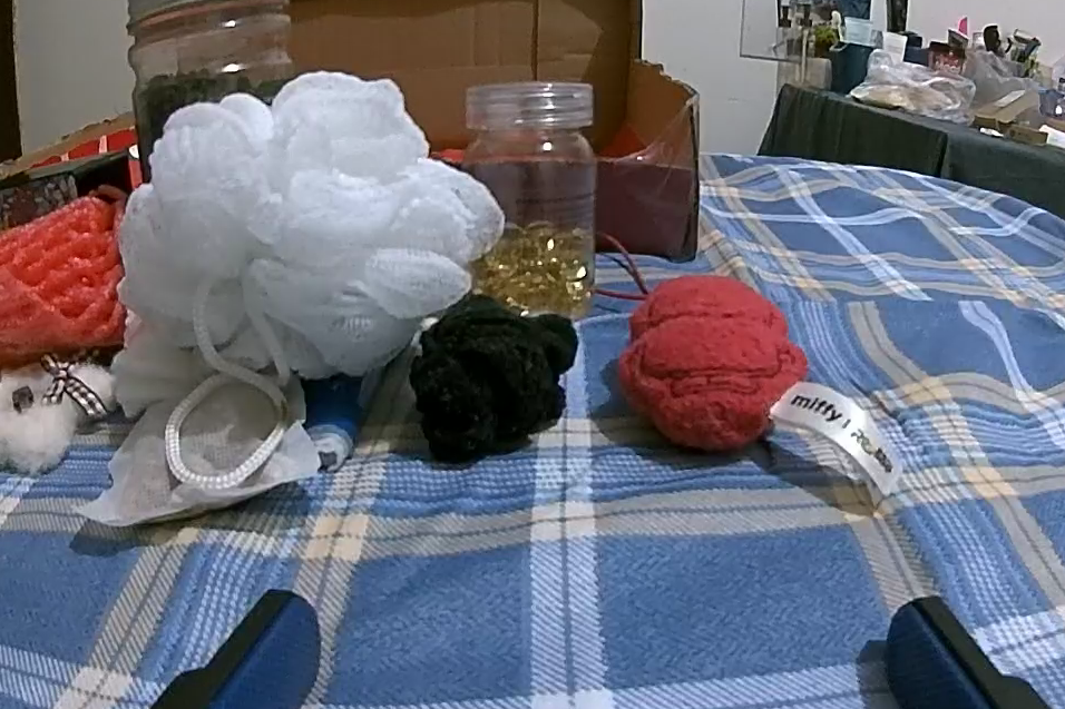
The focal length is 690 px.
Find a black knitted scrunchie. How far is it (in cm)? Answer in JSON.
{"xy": [491, 377], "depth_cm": 14.4}
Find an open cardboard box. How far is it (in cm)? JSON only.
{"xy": [491, 27], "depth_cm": 44.3}
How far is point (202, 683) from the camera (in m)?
0.074
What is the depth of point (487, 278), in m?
0.212
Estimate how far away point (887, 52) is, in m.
1.137
